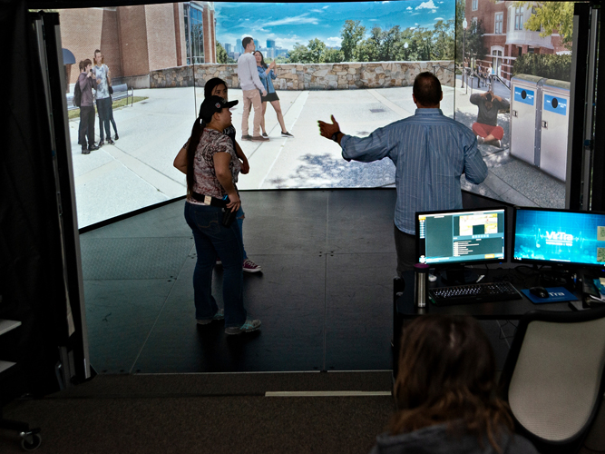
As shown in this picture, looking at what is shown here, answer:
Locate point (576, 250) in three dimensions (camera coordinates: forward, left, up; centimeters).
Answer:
(340, -136, -11)

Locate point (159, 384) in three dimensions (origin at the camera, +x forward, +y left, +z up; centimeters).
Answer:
(385, 79, -87)

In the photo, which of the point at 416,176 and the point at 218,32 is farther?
the point at 218,32

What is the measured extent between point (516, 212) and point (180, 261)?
325 centimetres

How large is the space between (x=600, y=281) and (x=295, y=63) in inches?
228

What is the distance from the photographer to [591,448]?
10.2ft

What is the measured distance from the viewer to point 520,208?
346 cm

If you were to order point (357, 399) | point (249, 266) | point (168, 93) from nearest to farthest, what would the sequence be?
point (357, 399)
point (249, 266)
point (168, 93)

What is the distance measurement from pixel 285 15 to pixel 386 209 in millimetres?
2679

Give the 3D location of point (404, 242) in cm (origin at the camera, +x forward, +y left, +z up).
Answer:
(386, -57, -9)

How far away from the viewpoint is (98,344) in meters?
4.40

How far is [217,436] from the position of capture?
131 inches

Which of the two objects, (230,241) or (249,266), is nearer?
(230,241)

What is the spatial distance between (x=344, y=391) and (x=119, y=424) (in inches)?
45.3

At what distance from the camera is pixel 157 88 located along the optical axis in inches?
295

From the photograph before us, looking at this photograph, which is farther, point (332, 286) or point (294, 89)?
point (294, 89)

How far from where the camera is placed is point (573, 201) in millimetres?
3791

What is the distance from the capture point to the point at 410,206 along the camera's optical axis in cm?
381

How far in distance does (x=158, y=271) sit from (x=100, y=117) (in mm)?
2075

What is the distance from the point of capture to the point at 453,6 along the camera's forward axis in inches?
306

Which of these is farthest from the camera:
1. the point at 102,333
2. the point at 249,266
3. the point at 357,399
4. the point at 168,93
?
the point at 168,93

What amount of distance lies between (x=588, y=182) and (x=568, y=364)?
1.45 meters

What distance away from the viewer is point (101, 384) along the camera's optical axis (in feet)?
12.7
